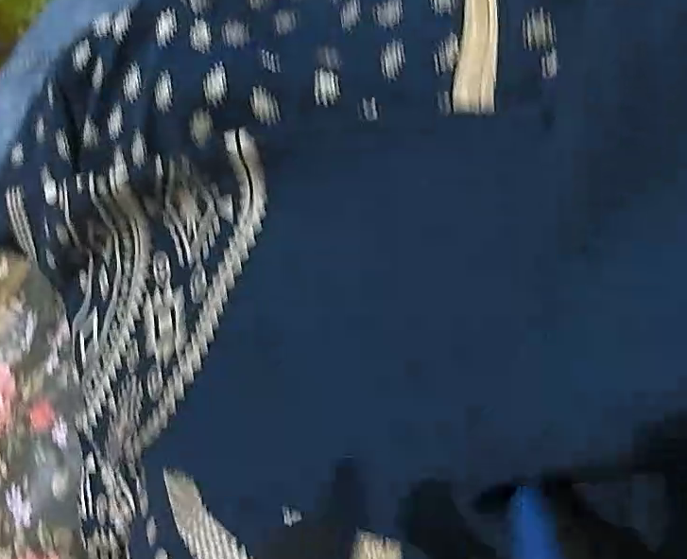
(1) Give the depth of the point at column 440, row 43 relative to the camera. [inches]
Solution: 7 inches
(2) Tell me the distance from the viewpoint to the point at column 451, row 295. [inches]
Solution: 6 inches
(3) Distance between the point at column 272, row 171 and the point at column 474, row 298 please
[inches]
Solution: 4 inches
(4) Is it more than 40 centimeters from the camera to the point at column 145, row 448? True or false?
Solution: false
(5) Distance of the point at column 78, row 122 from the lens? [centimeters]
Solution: 25 centimeters
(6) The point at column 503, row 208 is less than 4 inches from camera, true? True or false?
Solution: false
